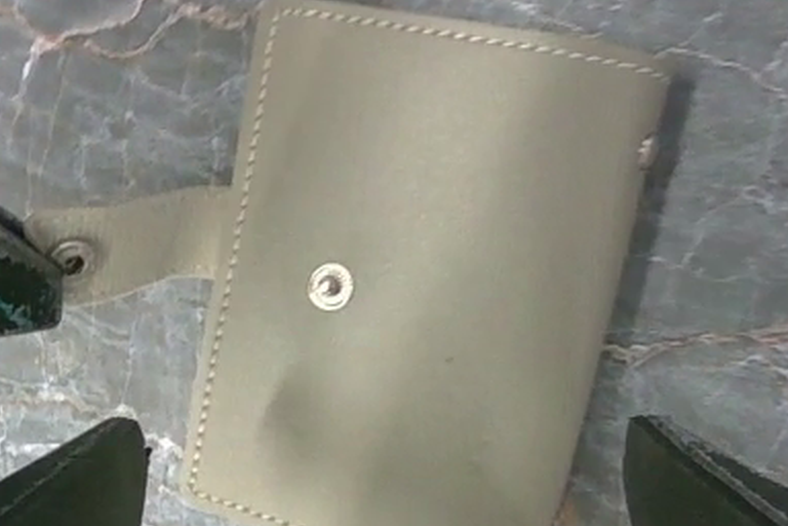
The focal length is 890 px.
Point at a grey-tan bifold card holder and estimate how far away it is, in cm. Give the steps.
Pixel: (411, 237)
Endpoints: (252, 525), (387, 13)
Size in the image = √((387 - 252)² + (525 - 13)²) = 529 px
True size ≈ 10.8 cm
Distance from the camera = focal length × true size / size in the image = 890 × 10.8 / 529 = 18.2 cm
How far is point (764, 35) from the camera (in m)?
0.16
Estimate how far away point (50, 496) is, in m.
0.11
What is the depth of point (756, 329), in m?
0.16
